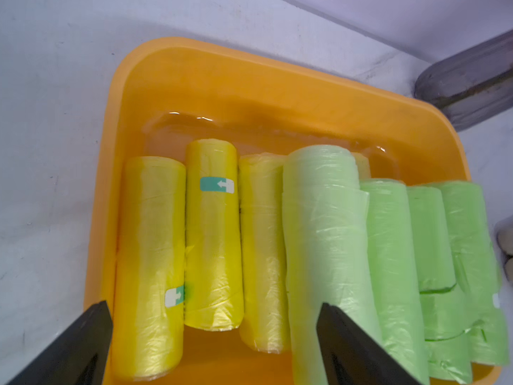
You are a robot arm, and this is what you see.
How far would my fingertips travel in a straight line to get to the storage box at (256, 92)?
17.5 centimeters
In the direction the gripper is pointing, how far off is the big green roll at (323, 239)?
5.2 centimeters
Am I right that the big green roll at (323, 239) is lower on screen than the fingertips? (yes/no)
no
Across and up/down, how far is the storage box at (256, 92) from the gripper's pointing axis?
2.8 centimeters right, 6.0 centimeters up
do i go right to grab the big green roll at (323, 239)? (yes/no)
yes
